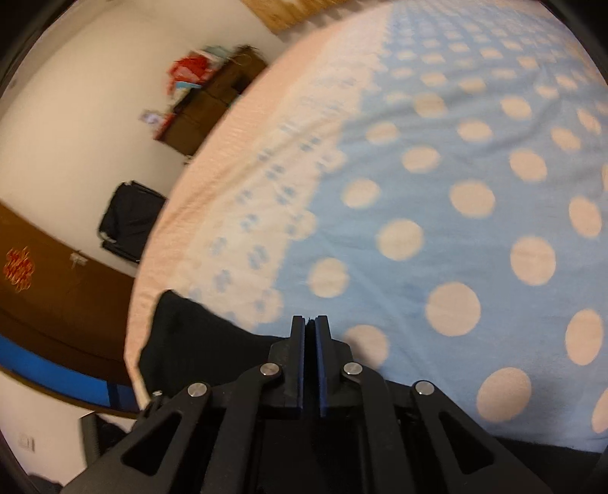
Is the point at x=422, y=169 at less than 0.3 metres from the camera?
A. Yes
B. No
A.
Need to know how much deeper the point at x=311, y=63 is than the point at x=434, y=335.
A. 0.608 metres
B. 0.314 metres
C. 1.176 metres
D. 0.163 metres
B.
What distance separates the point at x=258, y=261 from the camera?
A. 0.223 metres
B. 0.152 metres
A.
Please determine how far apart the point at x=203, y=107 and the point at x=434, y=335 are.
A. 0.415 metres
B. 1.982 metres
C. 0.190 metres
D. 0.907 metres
B.
